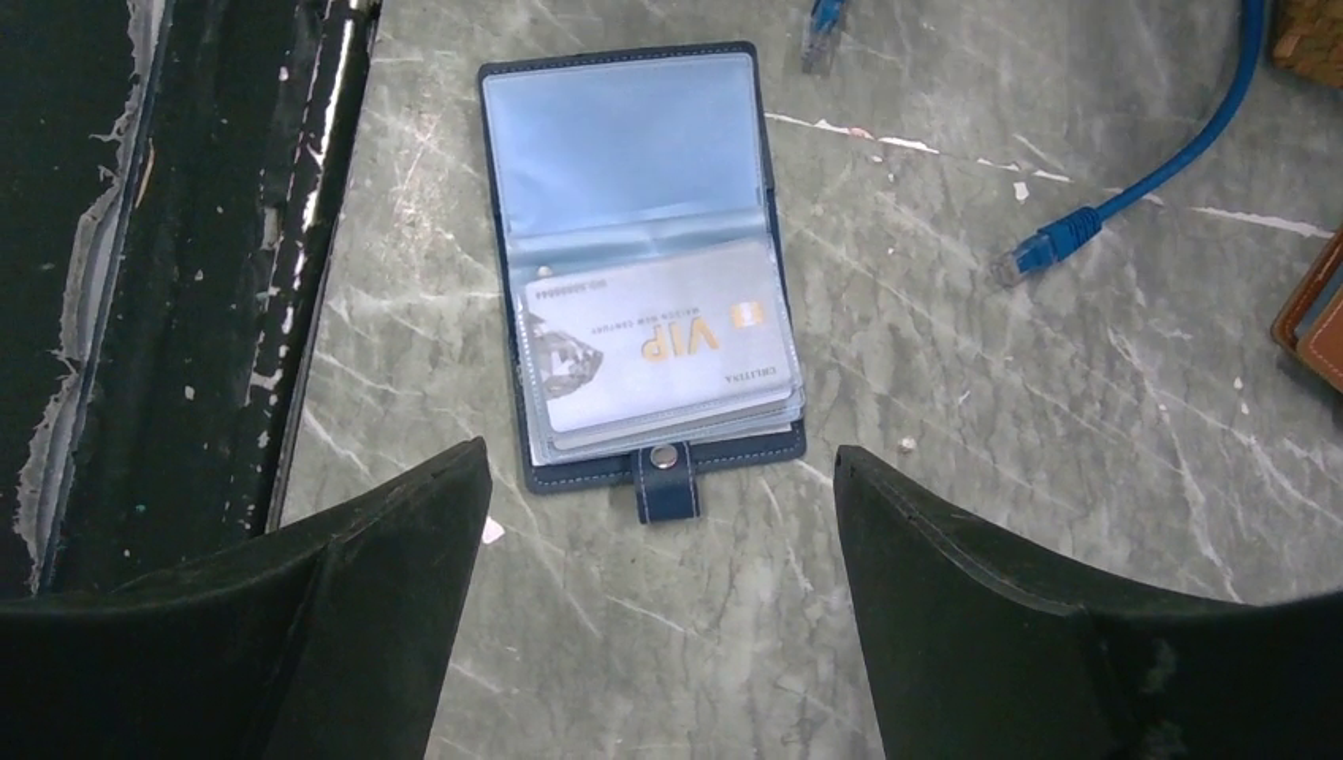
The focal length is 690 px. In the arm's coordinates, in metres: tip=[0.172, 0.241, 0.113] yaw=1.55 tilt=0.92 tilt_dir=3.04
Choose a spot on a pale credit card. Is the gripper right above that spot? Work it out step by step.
Pale credit card: at (659, 336)
Where the gripper would land: (641, 443)
Error right in the picture ~ 0.006 m
Error up in the picture ~ 0.037 m
Picture right, in the arm's axes = (cos(yaw), sin(yaw)) = (cos(1.55), sin(1.55)) = (0.021, 1.000)
Picture up, in the arm's axes = (-sin(yaw), cos(yaw)) = (-1.000, 0.021)
Move = error right * picture right + error up * picture up = 0.006 * (0.021, 1.000) + 0.037 * (-1.000, 0.021) = (-0.037, 0.007) m
Goal = tip + move = (0.172, 0.241) + (-0.037, 0.007) = (0.135, 0.248) m
Length of the move = sqrt((-0.037)**2 + 0.007**2) = 0.038 m
Lined up (within 0.02 m)? 0.038 >= 0.02, so no
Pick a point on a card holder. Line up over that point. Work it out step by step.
Card holder: at (1307, 325)
Where the gripper would land: (641, 443)
Error right in the picture ~ 0.268 m
Error up in the picture ~ 0.046 m
Picture right, in the arm's axes = (cos(yaw), sin(yaw)) = (cos(1.55), sin(1.55)) = (0.021, 1.000)
Picture up, in the arm's axes = (-sin(yaw), cos(yaw)) = (-1.000, 0.021)
Move = error right * picture right + error up * picture up = 0.268 * (0.021, 1.000) + 0.046 * (-1.000, 0.021) = (-0.040, 0.269) m
Goal = tip + move = (0.172, 0.241) + (-0.040, 0.269) = (0.132, 0.510) m
Length of the move = sqrt((-0.040)**2 + 0.269**2) = 0.272 m
Lined up already (within 0.02 m)? 0.272 >= 0.02, so no
